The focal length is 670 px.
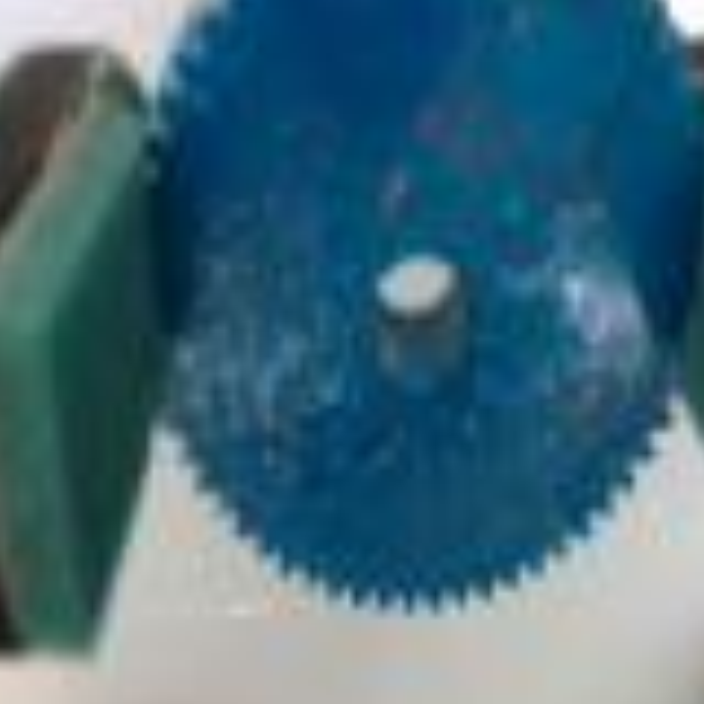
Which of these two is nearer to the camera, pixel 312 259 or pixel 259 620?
pixel 312 259

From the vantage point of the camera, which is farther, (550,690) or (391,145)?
(550,690)

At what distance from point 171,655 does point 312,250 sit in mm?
388

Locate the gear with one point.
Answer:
(400, 312)

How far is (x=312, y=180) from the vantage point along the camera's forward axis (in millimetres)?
99

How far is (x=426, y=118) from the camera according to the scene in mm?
95

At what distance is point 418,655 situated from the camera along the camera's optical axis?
16.39 inches

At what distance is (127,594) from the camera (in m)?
0.381

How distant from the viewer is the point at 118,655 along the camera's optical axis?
402 millimetres

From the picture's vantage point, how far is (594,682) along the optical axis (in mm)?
444

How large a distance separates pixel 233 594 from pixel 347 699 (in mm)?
123

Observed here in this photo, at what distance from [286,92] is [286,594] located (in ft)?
1.159

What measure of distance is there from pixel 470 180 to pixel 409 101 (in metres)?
0.015

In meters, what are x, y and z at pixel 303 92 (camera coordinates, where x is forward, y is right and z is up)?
(0.095, -0.007, 0.039)

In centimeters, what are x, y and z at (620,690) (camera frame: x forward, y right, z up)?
(45.0, 20.3, -25.7)

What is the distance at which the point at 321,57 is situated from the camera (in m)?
0.093

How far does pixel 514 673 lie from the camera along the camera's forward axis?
43.2cm
